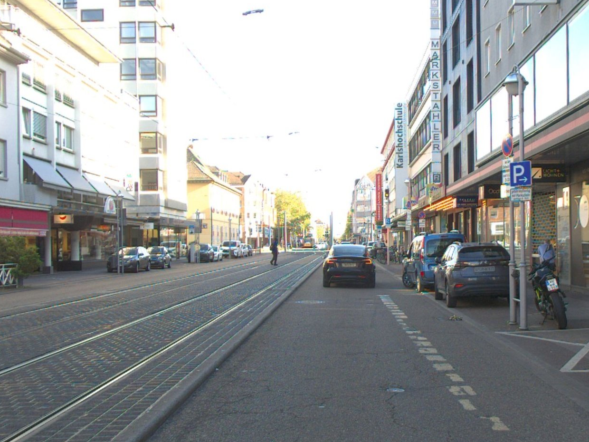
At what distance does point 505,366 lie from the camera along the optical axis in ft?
31.6

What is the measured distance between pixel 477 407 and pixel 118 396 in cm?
347

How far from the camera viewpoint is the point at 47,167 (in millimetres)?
44127

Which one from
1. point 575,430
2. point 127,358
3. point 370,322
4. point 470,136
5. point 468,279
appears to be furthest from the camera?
point 470,136

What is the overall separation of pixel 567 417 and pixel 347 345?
16.9 feet

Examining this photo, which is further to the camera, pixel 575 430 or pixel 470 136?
pixel 470 136

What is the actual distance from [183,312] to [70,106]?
34958mm

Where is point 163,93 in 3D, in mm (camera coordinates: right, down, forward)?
(-12149, -11340, 73317)

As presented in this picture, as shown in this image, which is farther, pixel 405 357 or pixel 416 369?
pixel 405 357

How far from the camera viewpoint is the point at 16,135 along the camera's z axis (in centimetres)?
3996

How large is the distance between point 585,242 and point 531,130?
3.72m

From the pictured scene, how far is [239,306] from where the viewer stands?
18.4 m

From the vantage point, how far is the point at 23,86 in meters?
41.1

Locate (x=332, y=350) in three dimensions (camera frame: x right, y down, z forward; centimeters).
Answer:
(56, 180, 1115)

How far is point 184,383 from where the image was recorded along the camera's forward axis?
8139 mm

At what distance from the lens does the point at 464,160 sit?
39.8m

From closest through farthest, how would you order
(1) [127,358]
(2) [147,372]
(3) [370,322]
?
(2) [147,372] < (1) [127,358] < (3) [370,322]

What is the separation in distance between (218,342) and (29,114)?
3490 centimetres

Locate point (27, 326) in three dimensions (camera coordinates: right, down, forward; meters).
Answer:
(-4.97, 1.89, 14.77)

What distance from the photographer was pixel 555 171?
20598 mm

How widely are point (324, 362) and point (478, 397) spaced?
2737mm

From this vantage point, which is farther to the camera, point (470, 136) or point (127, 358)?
point (470, 136)

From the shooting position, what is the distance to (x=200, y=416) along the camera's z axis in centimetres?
698
